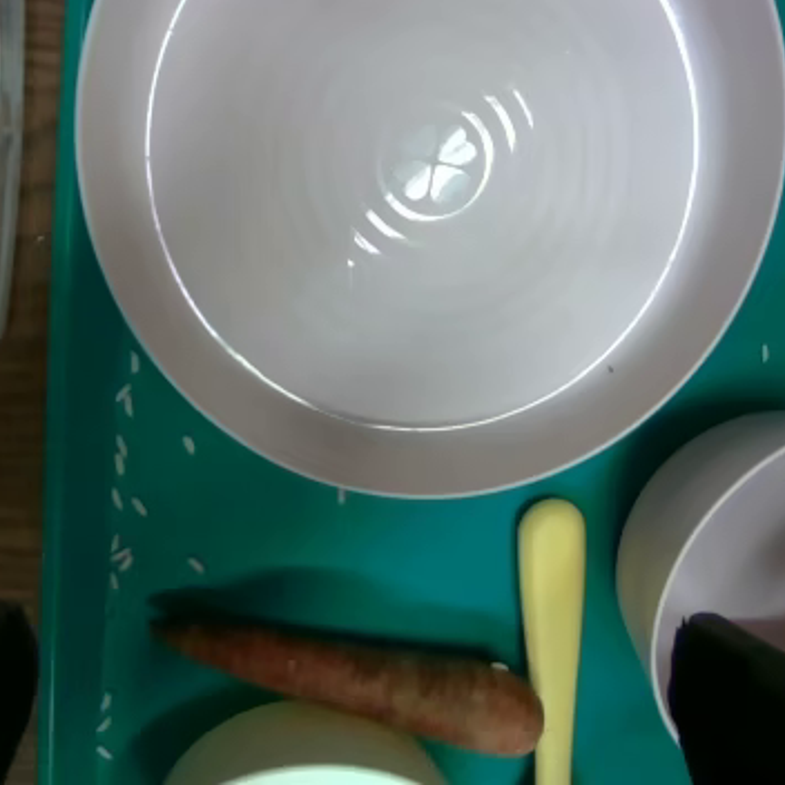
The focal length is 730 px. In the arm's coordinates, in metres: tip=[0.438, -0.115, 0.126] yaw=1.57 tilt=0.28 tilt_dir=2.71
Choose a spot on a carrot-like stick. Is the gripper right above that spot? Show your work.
Carrot-like stick: at (355, 674)
Spot straight below the gripper: (304, 420)
Error right in the image ≈ 0.015 m
Error up in the image ≈ -0.080 m
Image right, in the arm's axes = (cos(yaw), sin(yaw)) = (cos(1.57), sin(1.57)) = (0.001, 1.000)
Image up, in the arm's axes = (-sin(yaw), cos(yaw)) = (-1.000, 0.001)
Move = error right × image right + error up × image up = 0.015 × (0.001, 1.000) + (-0.080) × (-1.000, 0.001) = (0.080, 0.015) m
Target = tip + move = (0.438, -0.115) + (0.080, 0.015) = (0.518, -0.100) m
Distance to move = √(0.080² + 0.015²) = 0.081 m
Lined up (within 0.02 m)? 0.081 ≥ 0.02, so no
